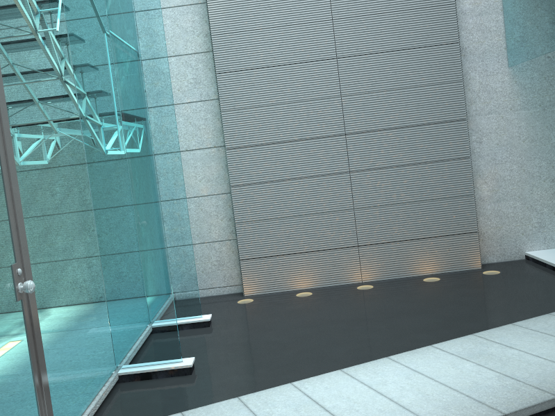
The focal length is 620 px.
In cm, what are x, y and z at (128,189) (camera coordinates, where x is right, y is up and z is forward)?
(-82, 10, 338)

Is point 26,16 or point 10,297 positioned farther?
point 26,16

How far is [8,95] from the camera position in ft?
8.05

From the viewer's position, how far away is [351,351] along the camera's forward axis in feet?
11.5

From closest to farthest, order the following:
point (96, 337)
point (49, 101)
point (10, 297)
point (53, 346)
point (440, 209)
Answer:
point (10, 297) → point (53, 346) → point (49, 101) → point (96, 337) → point (440, 209)

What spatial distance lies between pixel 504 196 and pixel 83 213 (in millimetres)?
3612

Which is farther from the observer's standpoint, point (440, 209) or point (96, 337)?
point (440, 209)

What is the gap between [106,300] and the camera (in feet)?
11.3

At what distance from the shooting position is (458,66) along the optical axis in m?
5.01

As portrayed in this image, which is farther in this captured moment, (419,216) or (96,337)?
(419,216)

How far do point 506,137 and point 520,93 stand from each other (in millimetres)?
387

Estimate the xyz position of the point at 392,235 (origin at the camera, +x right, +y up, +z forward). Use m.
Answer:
(0.95, -0.23, 5.13)

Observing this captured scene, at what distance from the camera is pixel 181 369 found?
3.41 m

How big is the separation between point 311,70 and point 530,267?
237cm

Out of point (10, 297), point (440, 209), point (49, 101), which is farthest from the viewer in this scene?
point (440, 209)

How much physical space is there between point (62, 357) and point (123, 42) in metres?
1.67

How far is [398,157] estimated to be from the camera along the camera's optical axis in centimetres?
507

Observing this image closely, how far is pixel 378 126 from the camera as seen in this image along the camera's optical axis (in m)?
5.04

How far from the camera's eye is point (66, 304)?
111 inches

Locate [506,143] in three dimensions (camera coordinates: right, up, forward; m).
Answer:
(1.94, 0.55, 5.26)

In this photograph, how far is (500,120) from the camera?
524 centimetres

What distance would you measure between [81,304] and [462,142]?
3361mm

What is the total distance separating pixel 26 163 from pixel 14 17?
2.09 feet
